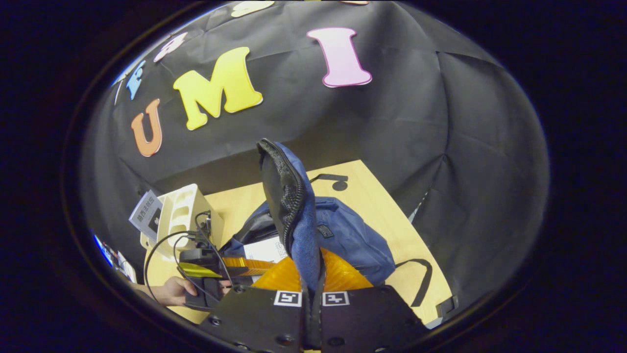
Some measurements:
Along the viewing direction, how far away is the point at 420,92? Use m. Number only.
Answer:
0.437
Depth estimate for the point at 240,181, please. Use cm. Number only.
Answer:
68.8
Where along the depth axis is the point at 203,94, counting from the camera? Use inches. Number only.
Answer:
16.1
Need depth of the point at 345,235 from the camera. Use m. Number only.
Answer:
0.370
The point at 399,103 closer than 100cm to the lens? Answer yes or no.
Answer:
yes
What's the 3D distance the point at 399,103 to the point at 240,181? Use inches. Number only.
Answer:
31.1
